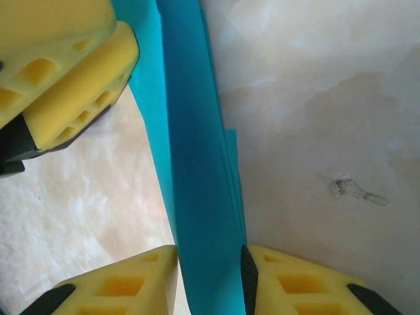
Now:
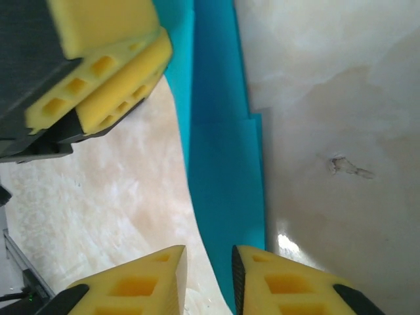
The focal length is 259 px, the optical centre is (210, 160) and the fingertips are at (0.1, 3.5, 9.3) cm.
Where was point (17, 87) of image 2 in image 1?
out of view
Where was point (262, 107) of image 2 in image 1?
[251, 117]
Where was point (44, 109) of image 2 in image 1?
out of view
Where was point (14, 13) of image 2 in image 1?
out of view
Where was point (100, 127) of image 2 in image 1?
[58, 141]
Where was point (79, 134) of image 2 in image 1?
[31, 150]
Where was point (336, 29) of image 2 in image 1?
[342, 27]
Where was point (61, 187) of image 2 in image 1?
[19, 199]
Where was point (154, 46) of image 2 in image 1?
[115, 44]
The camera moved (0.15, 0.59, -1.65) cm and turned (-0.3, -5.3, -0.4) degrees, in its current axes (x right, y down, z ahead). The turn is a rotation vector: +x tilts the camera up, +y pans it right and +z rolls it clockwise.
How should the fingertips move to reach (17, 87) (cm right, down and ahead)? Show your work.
In image 1: out of view, so can't triangulate
Depth by eye ≈ 7.6 cm
Right of the camera = (x - centre x) * depth / focal length = (17 - 210) * 7.6 / 259 = -5.7 cm
Down from the camera = (y - centre y) * depth / focal length = (87 - 160) * 7.6 / 259 = -2.1 cm
Offset = (right, down, depth) - fingertips = (-5.7, -2.1, 7.6) - (0.1, 3.5, 9.3) = (-5.8, -5.6, -1.7) cm
Is that point where the fingertips would close? no
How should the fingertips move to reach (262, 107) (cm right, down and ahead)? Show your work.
In image 1: (251, 117)
Lens distortion: small
With the camera's turn undone = (251, 117) rotated by (0.3, 5.3, 0.4) degrees = (276, 115)
Disparity in x = 276 - 262 = 14 px
Pixels from centre = 276 - 210 = 66 px
Depth = (focal length * move right - pixels from centre * move ahead) / disparity = (259 * 0.15 - 66 * (-1.65)) / 14 = (38.85 - (-108.9)) / 14 = 147.75 / 14 = 10.6 cm
Right of the camera = (x - centre x) * depth / focal length = (262 - 210) * 10.6 / 259 = 2.1 cm
Down from the camera = (y - centre y) * depth / focal length = (107 - 160) * 10.6 / 259 = -2.2 cm
Offset = (right, down, depth) - fingertips = (2.1, -2.2, 10.6) - (0.1, 3.5, 9.3) = (2.0, -5.7, 1.3) cm
Is that point where the fingertips would close? no
